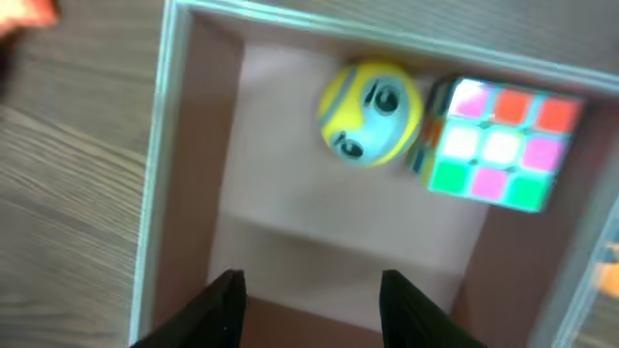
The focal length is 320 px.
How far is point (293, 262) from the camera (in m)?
0.238
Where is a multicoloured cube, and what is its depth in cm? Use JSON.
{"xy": [488, 150], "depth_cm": 15.2}
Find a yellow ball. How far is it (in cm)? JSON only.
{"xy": [370, 109], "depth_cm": 15.4}
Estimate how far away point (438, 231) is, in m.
0.220
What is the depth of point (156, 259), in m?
0.157
